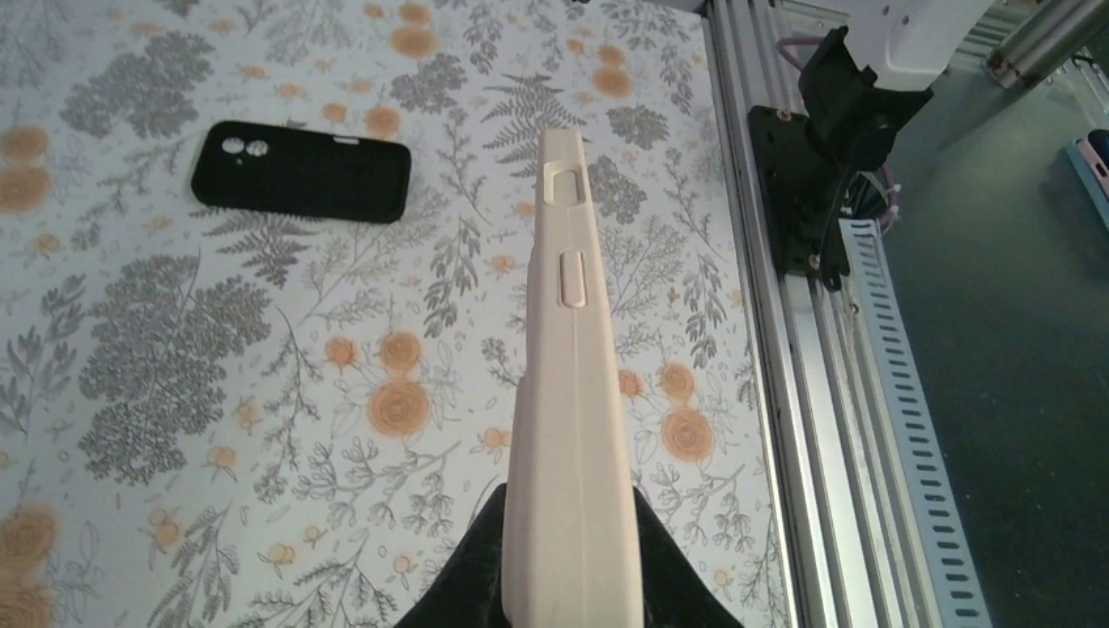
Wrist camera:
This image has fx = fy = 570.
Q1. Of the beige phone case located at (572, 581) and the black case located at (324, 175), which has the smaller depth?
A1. That would be the beige phone case.

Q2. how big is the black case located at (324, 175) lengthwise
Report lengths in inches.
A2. Around 6.0 inches, longest side.

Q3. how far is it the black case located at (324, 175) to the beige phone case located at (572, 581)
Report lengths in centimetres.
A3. It's about 44.1 centimetres.

